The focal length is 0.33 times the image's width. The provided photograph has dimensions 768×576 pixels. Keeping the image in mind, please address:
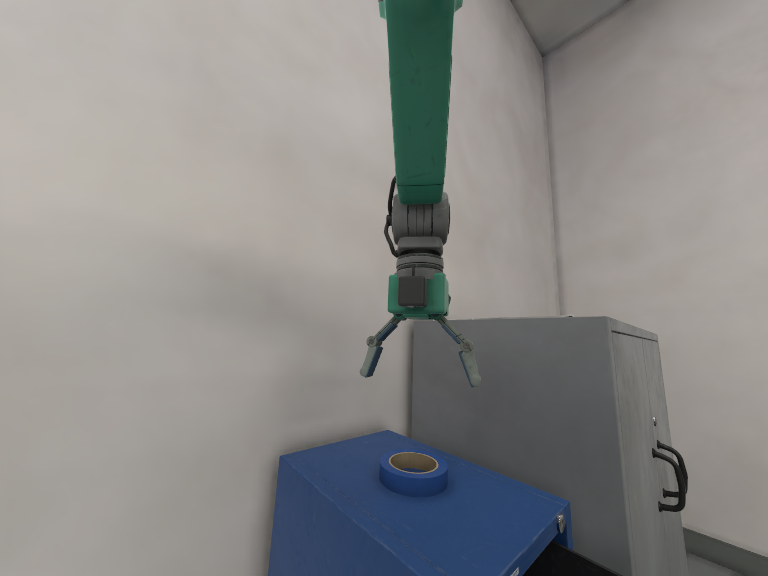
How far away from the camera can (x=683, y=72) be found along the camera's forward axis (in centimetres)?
145.6

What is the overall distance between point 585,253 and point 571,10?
59.98 inches

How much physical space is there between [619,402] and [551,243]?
1.495m

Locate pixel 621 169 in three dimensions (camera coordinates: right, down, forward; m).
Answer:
(1.343, -0.670, 1.591)

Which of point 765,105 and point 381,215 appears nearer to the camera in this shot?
point 381,215

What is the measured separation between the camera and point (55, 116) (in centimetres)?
39.5

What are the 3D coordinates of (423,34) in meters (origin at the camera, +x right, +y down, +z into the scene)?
(0.033, -0.211, 0.234)

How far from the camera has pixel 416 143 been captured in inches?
11.56

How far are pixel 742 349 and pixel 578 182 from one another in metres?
1.113

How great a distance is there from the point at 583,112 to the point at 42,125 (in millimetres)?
2397

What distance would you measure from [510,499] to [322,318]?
46.4 cm

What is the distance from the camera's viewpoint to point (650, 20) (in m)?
1.594

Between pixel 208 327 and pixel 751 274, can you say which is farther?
pixel 751 274

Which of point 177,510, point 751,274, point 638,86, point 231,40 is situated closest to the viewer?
point 177,510

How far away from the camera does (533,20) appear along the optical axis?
71.31 inches

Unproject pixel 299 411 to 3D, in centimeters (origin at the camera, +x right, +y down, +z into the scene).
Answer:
(-17.4, 25.5, 58.1)

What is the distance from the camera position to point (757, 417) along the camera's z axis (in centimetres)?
113.3

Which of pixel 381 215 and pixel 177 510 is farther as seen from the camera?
pixel 381 215

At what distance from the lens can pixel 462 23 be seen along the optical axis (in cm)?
125.8

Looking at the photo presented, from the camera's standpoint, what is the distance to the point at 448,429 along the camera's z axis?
2.235 feet

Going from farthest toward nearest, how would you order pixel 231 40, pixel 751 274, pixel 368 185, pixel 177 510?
pixel 751 274 > pixel 368 185 > pixel 231 40 > pixel 177 510

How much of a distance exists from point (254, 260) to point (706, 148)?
206.8 centimetres

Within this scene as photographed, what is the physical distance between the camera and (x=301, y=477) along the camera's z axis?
46.1 centimetres
